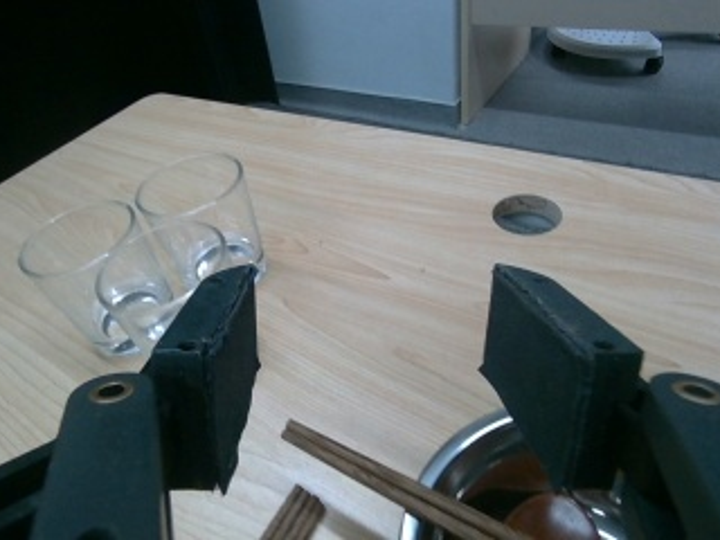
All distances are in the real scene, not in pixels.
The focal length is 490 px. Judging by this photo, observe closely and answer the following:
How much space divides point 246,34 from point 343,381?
4.929 feet

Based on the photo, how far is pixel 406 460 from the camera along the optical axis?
0.252 meters

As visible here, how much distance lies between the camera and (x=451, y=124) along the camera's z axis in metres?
1.631

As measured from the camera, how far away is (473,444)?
0.668 feet

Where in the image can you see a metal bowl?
[442,473]

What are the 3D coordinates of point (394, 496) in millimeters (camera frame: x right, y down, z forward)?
(13, 86, 186)

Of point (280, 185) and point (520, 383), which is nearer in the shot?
point (520, 383)

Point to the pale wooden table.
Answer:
(397,212)

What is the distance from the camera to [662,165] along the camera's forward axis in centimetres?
131.0

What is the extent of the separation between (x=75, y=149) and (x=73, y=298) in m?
0.377

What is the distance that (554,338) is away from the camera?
0.079 meters

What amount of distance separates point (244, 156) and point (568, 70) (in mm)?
1633

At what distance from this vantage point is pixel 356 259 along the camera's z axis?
0.365m

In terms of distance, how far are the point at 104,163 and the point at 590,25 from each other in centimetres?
128.8

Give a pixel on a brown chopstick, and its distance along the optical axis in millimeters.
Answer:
[385, 478], 190 millimeters

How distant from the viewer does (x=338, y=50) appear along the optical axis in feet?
5.481

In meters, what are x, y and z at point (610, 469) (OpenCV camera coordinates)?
(0.038, 0.030, 0.076)

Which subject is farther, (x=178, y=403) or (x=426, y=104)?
(x=426, y=104)

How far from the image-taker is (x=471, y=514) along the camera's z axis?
17.7cm
